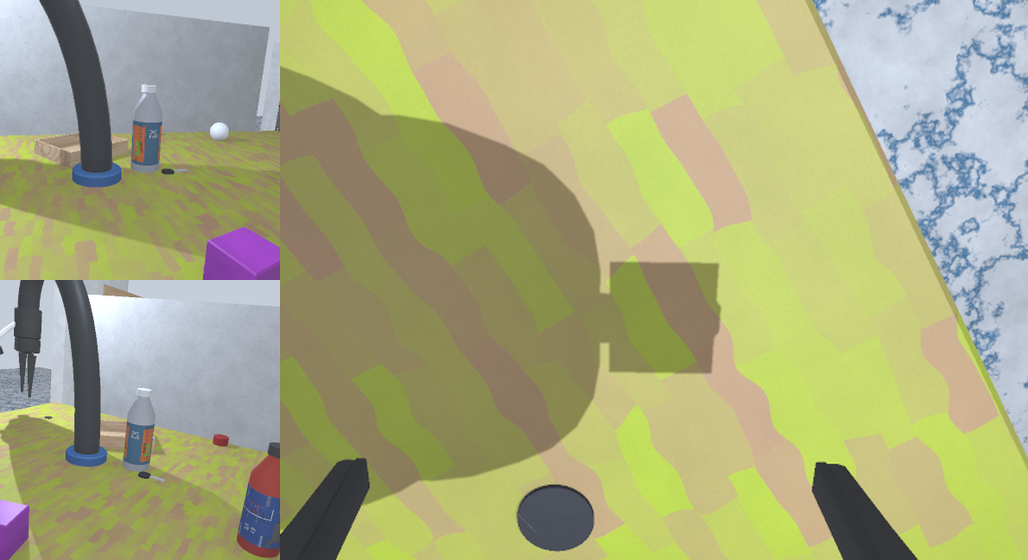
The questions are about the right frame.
Q1. How far away is the coin at column 556, row 518 from the hand's fingertips?
A1. Around 0.095 m to the coin at column 556, row 518.

